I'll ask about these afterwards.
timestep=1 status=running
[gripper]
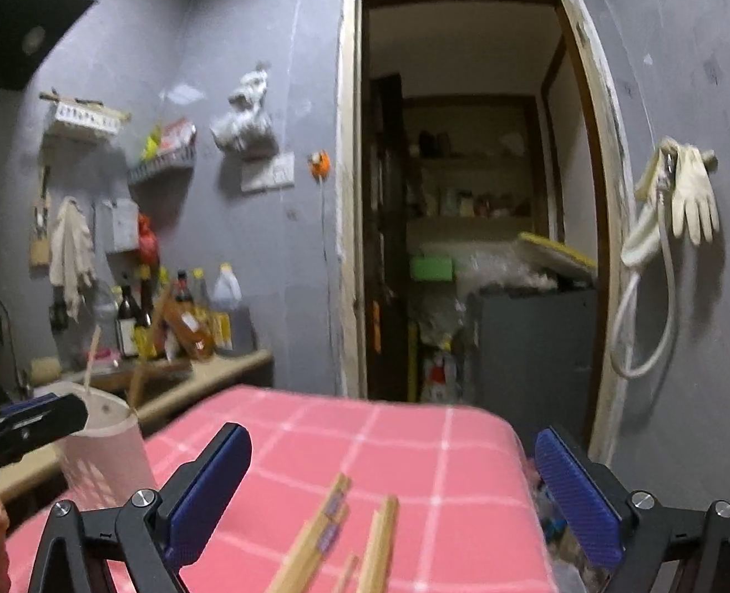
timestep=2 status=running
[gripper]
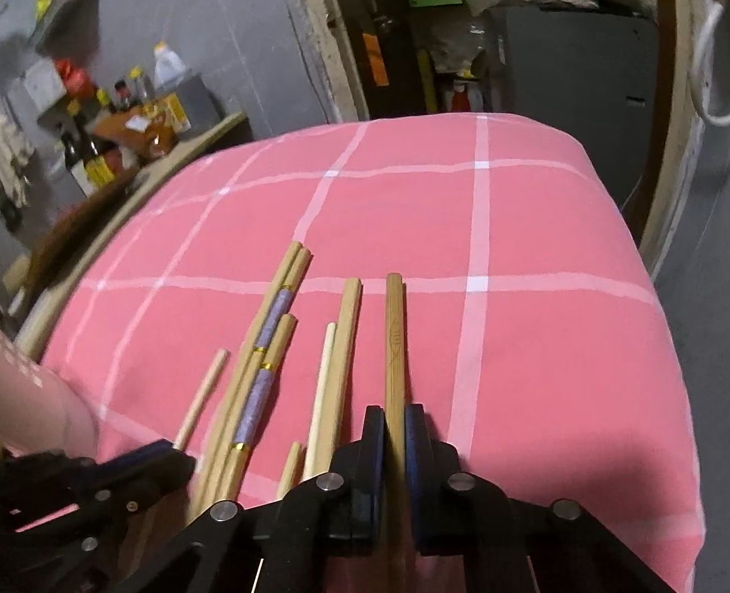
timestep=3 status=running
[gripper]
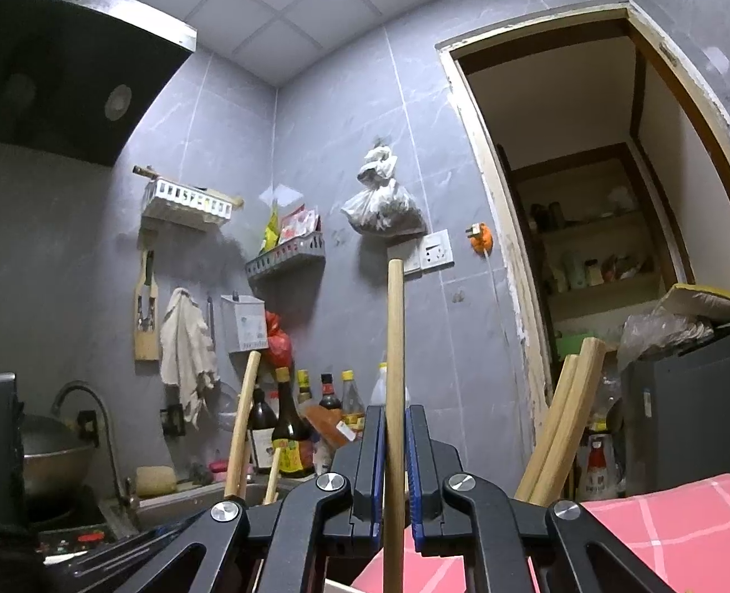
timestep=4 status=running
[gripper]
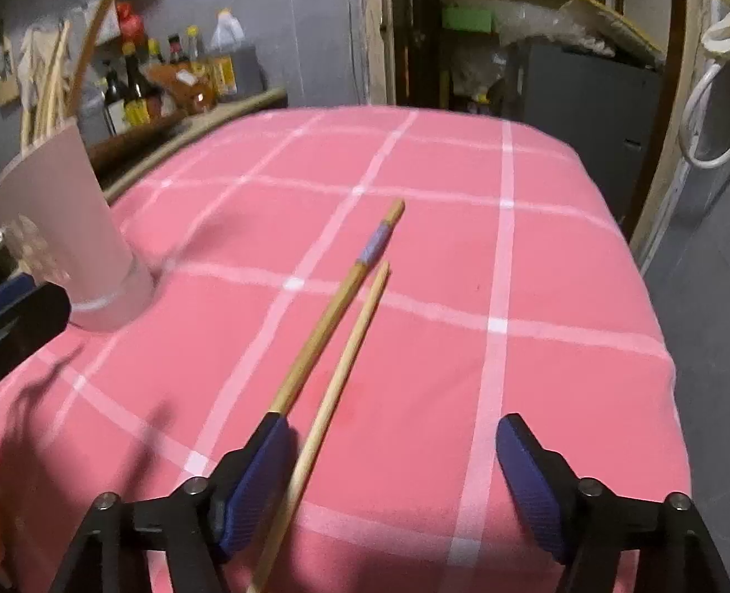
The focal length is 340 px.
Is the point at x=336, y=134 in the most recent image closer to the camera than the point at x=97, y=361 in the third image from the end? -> no
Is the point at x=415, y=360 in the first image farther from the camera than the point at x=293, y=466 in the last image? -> yes
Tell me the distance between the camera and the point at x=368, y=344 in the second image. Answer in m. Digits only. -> 0.15
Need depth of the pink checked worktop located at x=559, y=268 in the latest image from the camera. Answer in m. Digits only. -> 0.17
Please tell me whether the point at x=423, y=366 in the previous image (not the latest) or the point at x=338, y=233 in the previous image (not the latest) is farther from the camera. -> point at x=338, y=233 in the previous image (not the latest)
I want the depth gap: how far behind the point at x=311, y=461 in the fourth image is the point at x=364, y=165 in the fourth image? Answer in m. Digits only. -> 0.16
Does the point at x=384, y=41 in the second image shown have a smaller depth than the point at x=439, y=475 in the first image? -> no
